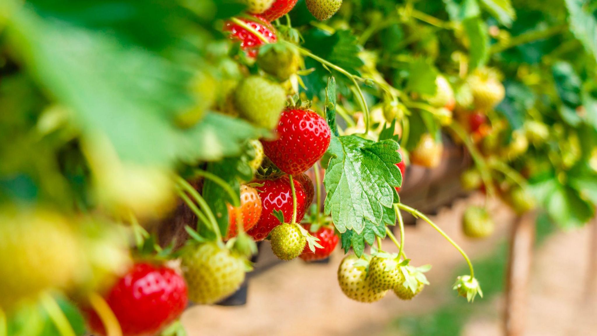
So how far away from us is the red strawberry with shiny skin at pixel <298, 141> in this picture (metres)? ~0.282 m.
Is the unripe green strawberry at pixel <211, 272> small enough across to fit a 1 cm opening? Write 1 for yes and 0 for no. 0
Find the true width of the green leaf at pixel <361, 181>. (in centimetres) ~4.8 cm.
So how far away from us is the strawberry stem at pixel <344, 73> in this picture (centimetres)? ~32.4 cm.
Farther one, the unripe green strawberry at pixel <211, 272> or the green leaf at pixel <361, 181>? The green leaf.
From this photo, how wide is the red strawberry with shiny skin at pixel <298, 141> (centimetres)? ~3.1 cm.
